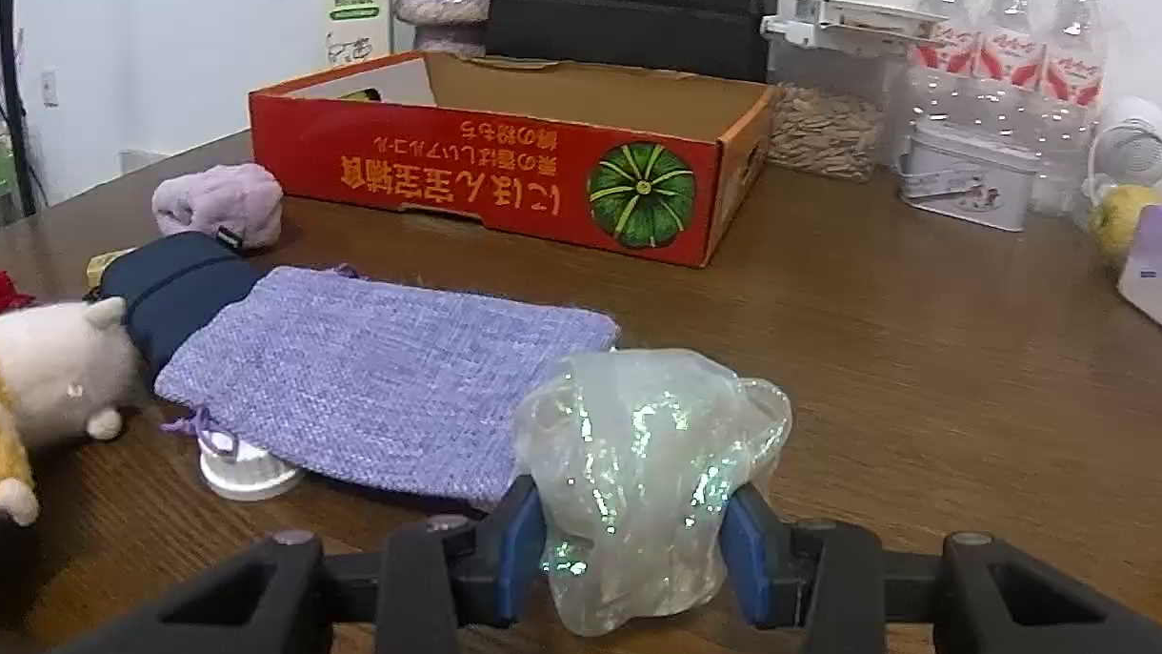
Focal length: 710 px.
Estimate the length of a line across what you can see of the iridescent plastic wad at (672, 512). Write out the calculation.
Real size ≈ 5.4 cm
Endpoints: (632, 349), (696, 606)
Size in the image = √((696 - 632)² + (606 - 349)²) = 265 px
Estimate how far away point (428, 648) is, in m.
0.064
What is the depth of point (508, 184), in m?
0.385
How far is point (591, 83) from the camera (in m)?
0.574
